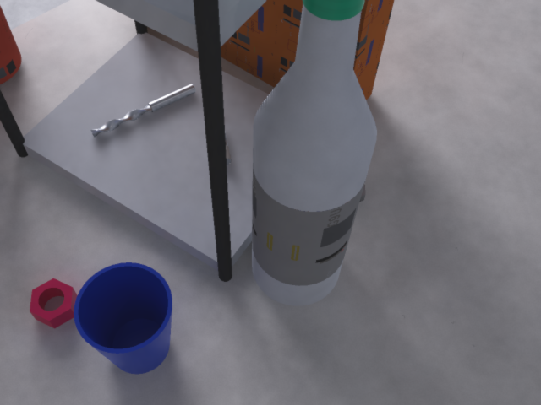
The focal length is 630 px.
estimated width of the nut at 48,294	1.4 inches
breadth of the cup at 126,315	2.6 inches
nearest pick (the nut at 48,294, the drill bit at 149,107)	the nut
